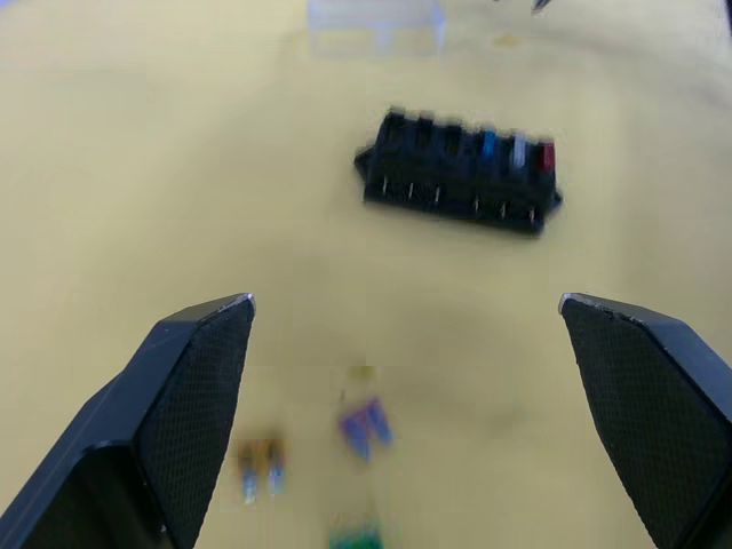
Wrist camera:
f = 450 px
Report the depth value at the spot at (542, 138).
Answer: 10 in
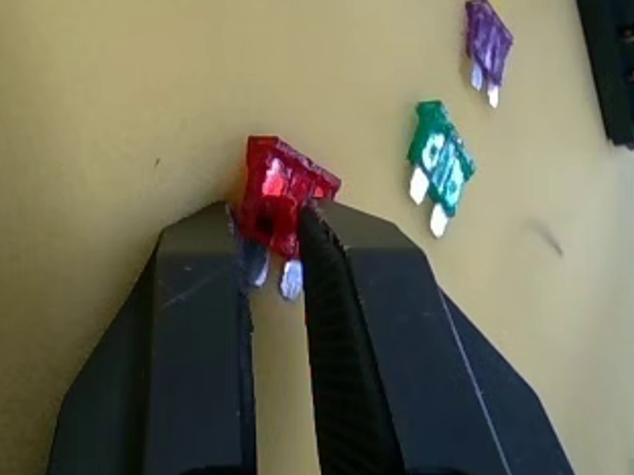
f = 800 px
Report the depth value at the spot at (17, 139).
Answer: 3 in
